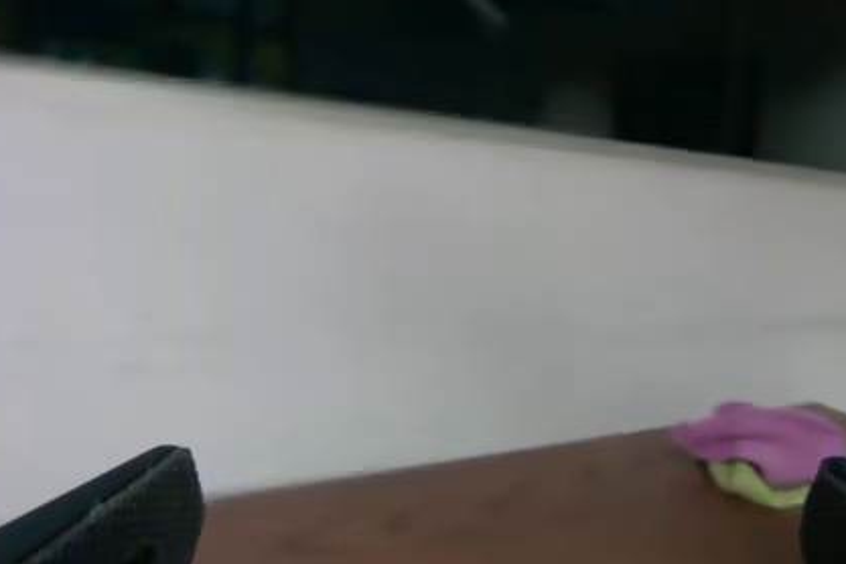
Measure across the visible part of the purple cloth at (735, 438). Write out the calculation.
True size: about 19.7 cm
Edges: (675, 428), (843, 456)
Apparent size = sqrt((843 - 675)^2 + (456 - 428)^2) = 170 px
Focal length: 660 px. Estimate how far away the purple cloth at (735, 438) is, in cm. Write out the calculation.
Distance from the camera = focal length * true size / apparent size = 660 * 19.7 / 170 = 76.5 cm
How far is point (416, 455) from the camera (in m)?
0.742
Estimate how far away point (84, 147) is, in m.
0.546
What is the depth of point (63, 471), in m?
0.563
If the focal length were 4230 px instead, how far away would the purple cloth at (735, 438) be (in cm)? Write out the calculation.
Distance from the camera = focal length * true size / apparent size = 4230 * 19.7 / 170 = 490.2 cm
